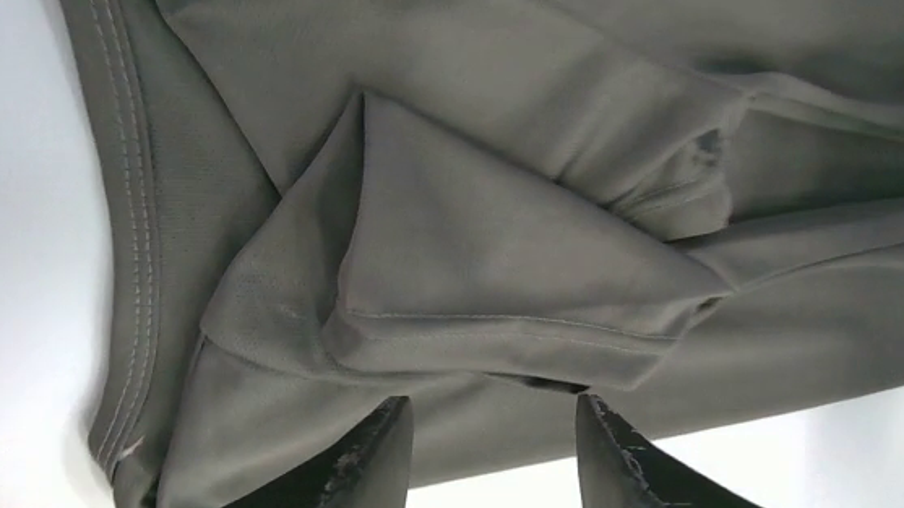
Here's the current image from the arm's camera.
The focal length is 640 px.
[INFO] the grey cloth at [685, 180] distance from fingertips: 11.6 centimeters
